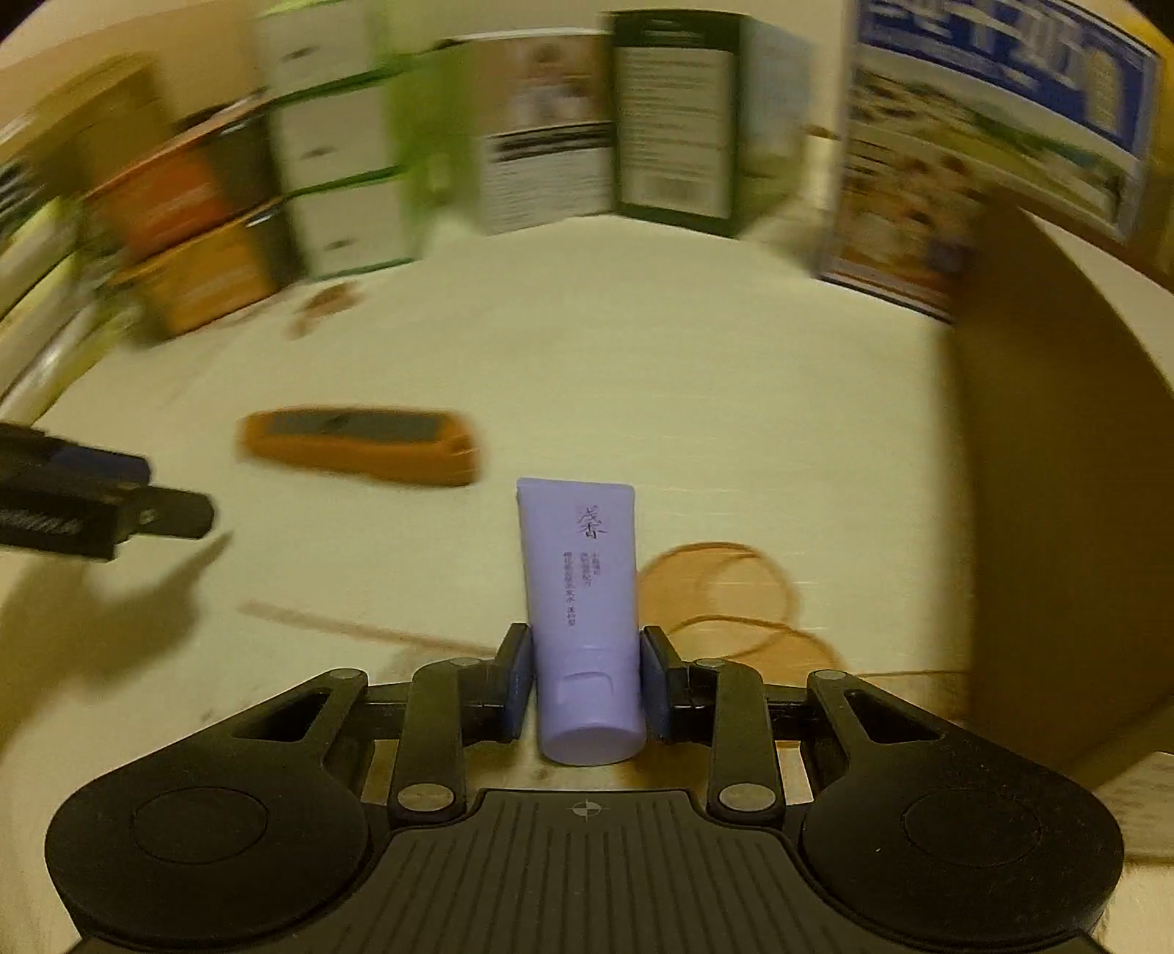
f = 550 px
How wide is the purple tube where the fingers would close on it in centimeters? Answer in a sentence.
To grasp the purple tube, the gripper must open about 2.7 cm.
